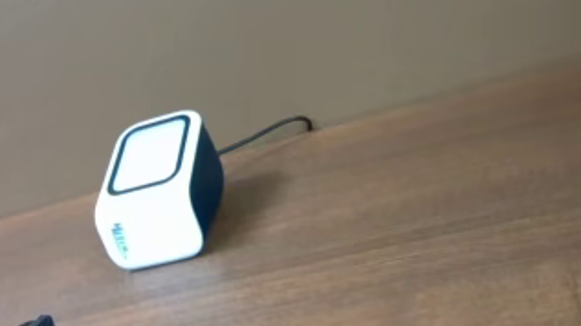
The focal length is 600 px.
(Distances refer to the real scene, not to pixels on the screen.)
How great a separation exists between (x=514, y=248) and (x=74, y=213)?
50.7 cm

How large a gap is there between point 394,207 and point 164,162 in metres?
0.203

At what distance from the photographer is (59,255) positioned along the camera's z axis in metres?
0.619

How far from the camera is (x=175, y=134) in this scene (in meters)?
0.548

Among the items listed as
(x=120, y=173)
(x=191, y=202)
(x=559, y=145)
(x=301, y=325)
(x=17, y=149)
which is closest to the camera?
(x=301, y=325)

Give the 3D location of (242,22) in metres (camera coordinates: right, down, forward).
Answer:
(-0.047, -0.143, 0.605)

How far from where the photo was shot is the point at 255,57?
622mm

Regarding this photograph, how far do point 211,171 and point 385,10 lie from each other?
0.231 meters

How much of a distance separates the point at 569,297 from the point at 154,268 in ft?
1.109

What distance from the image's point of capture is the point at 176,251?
51.0 centimetres

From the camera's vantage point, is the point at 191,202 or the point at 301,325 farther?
the point at 191,202

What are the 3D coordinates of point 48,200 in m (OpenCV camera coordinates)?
(-0.288, 0.044, 0.748)

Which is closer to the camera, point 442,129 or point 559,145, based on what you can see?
point 559,145

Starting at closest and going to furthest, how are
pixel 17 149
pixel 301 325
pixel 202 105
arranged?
1. pixel 301 325
2. pixel 202 105
3. pixel 17 149

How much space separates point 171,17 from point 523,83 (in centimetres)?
36.1

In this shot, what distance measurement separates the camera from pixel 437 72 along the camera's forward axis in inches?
23.79

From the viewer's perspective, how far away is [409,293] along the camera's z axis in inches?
14.80

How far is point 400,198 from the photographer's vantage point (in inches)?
18.71

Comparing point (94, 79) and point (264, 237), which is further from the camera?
point (94, 79)

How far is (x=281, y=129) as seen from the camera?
66.2 cm

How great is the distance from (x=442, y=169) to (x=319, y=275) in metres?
0.143

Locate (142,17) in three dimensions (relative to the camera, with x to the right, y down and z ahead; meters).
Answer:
(-0.149, -0.149, 0.615)

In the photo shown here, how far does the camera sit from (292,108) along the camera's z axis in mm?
646
